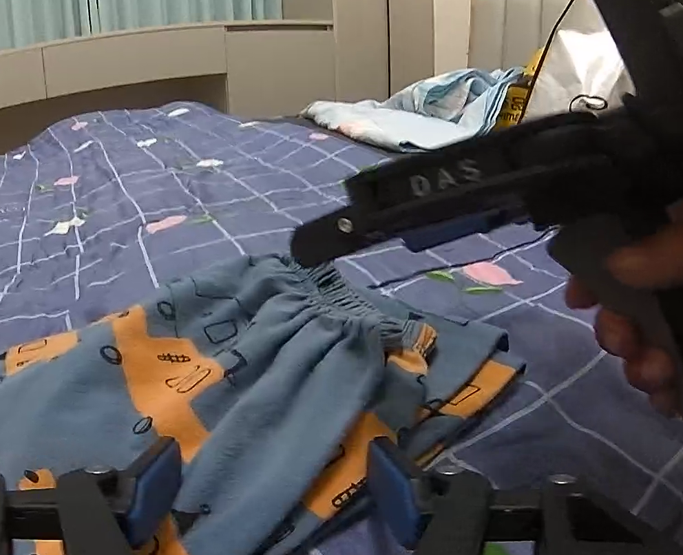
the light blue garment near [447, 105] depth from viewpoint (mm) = 1211
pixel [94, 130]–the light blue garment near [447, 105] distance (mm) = 828
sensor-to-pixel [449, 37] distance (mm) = 2125
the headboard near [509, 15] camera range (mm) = 1544
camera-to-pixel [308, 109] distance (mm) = 1360
